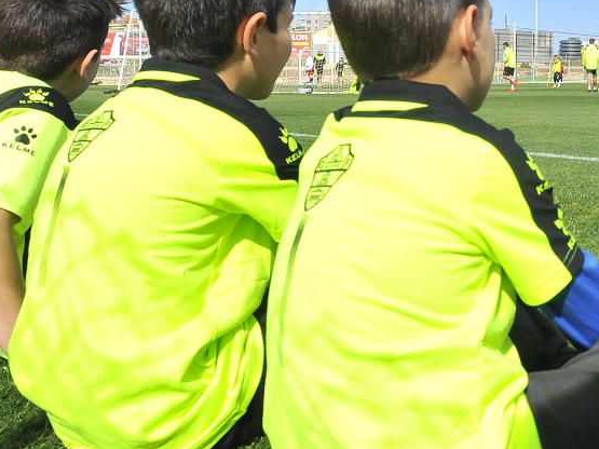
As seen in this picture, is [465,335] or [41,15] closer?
[465,335]

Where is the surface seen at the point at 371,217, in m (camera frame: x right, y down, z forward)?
(0.13, -0.01, 1.50)

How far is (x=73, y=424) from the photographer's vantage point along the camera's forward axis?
2201 millimetres

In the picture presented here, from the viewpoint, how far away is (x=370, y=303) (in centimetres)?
148

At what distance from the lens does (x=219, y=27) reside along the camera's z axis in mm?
2190

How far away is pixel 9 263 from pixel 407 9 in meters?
1.35

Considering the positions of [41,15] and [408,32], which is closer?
[408,32]

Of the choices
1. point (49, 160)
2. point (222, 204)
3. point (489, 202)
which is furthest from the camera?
point (49, 160)

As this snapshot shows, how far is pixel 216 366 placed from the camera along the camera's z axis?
7.00 feet

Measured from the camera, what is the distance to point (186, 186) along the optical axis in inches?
76.1

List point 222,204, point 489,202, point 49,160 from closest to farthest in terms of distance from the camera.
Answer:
point 489,202 → point 222,204 → point 49,160

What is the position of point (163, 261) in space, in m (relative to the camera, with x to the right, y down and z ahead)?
(-0.31, 0.08, 1.98)

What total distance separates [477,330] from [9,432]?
5.42 ft

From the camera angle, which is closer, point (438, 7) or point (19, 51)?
point (438, 7)

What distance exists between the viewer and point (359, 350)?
1.50m

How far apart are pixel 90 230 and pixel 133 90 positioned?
1.19ft

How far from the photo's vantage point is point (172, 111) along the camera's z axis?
1.97 meters

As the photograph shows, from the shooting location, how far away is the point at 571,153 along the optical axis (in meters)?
8.79

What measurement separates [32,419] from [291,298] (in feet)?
4.60

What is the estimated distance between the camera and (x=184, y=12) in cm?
219

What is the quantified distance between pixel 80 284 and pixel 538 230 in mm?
1063

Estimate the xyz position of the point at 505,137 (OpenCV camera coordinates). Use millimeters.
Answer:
(381, -161, 1546)

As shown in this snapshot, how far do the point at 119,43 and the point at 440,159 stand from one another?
31.3 metres
